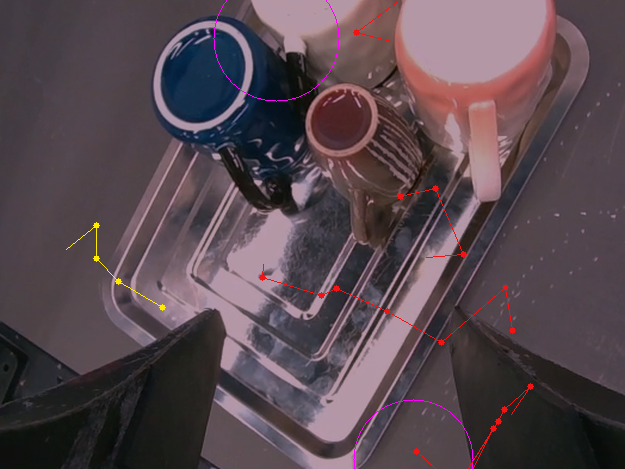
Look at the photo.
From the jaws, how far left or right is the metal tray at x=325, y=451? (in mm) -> The TCP must translate sideways to align with the metal tray at x=325, y=451, by 13 mm to the left.
